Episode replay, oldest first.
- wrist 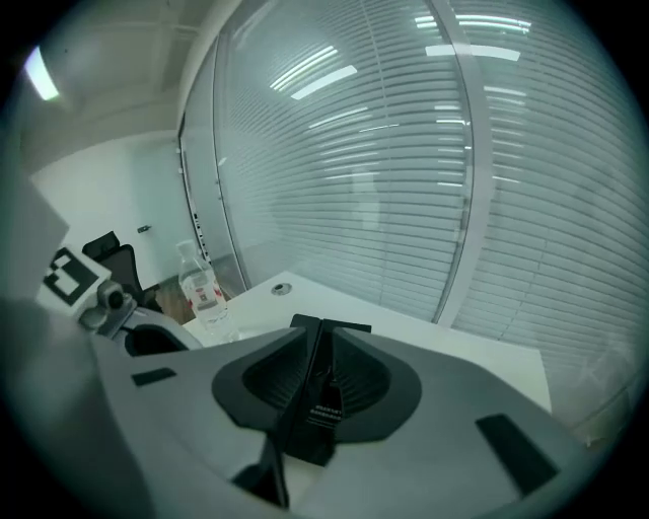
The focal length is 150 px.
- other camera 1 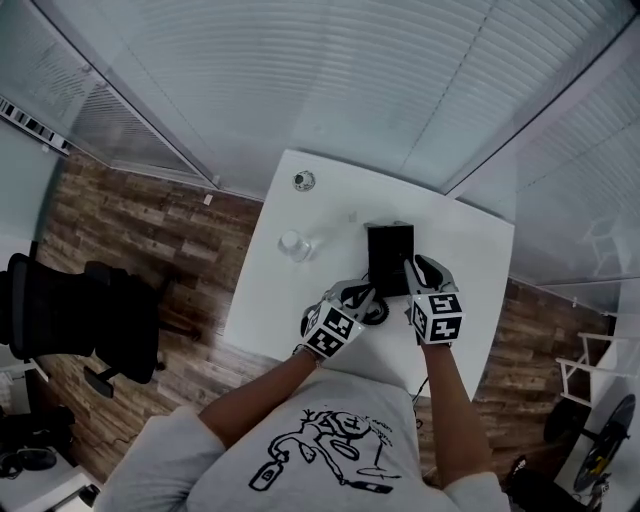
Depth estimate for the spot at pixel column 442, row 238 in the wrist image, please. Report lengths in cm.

26.7 cm.

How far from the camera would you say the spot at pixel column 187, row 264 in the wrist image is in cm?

20.8 cm.

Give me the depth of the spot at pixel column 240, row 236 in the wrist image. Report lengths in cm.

81.3 cm.

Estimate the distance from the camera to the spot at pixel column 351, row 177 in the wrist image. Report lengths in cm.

34.0 cm.

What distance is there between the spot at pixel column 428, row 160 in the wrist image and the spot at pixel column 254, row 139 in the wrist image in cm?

59.9 cm.

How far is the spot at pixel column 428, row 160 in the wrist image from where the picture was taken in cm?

23.0 cm.

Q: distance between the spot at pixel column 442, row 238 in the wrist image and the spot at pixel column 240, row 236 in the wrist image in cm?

91.1 cm.

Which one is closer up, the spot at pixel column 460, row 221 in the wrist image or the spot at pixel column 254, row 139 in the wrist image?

The spot at pixel column 460, row 221 in the wrist image.

